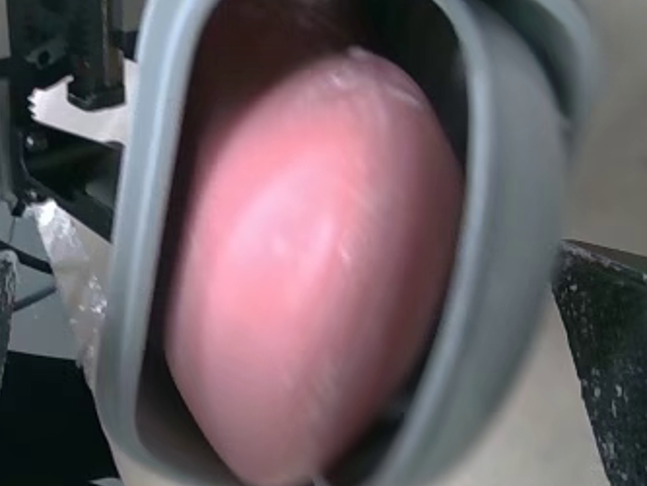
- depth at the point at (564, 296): 0.099 m
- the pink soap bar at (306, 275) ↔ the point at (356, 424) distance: 0.015 m
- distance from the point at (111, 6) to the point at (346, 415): 0.112 m
